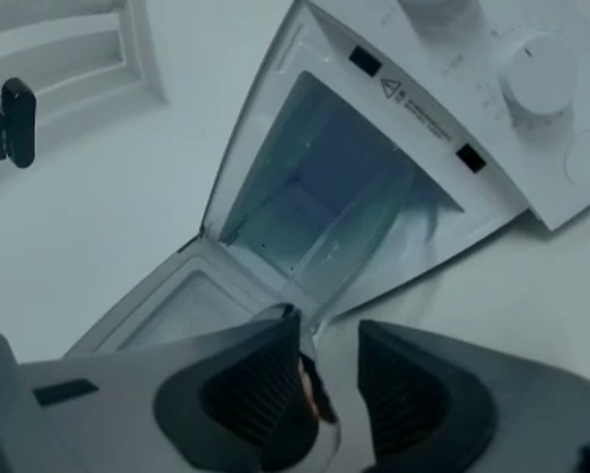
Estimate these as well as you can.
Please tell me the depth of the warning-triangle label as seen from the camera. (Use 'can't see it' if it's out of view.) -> 13.2 cm
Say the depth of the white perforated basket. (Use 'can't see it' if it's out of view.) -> can't see it
